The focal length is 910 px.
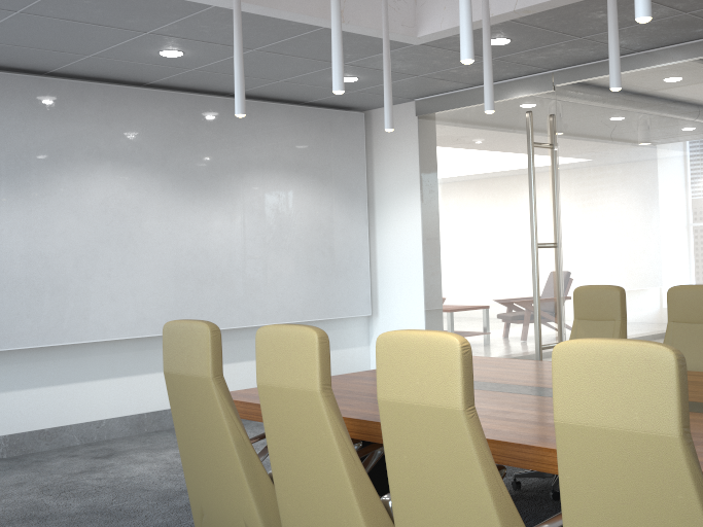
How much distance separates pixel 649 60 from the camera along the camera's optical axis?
8214mm

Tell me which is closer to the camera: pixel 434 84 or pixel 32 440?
pixel 32 440

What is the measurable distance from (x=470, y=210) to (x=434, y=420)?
6.96m

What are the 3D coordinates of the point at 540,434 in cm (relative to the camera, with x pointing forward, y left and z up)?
(385, -80, -73)

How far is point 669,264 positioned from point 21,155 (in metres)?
5.96

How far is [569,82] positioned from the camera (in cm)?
892

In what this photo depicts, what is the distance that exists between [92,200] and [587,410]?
22.9 feet

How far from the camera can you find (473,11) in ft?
23.0

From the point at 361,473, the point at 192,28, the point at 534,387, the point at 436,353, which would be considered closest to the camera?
the point at 436,353

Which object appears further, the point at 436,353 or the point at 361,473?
the point at 361,473

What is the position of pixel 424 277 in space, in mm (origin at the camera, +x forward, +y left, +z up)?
(10582, -851, -161)

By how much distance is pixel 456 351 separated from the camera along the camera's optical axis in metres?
3.11

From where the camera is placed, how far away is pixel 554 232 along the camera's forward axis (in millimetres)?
9149

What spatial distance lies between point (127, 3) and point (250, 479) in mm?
3671

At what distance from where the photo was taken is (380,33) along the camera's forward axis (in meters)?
7.36

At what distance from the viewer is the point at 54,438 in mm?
8795

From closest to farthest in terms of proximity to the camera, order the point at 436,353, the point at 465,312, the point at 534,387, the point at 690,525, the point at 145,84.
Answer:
the point at 690,525
the point at 436,353
the point at 534,387
the point at 145,84
the point at 465,312

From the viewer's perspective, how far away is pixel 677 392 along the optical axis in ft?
8.15

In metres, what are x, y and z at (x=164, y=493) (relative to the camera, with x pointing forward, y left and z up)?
(6.89, 1.37, -1.68)

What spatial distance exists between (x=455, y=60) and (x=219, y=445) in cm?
518

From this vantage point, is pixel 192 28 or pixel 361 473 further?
pixel 192 28

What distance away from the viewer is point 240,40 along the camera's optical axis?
5.98m

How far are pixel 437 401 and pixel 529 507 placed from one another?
10.2 feet
